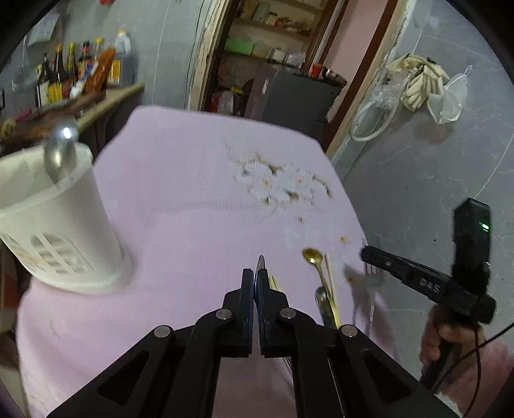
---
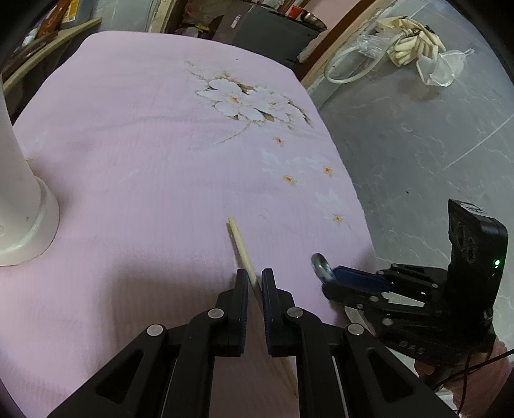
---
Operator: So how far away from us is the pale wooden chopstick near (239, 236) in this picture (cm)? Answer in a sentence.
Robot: The camera is 14.1cm from the pale wooden chopstick near (239, 236).
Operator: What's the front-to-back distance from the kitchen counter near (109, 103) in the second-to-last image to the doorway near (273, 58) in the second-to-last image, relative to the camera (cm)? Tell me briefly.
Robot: By about 98.6cm.
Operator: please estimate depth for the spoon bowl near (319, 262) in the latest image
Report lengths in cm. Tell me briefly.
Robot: Roughly 16.9cm.
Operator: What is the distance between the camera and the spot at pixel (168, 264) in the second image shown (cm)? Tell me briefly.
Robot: Close to 11.5cm.
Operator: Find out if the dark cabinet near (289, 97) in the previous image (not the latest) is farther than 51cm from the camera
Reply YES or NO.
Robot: YES
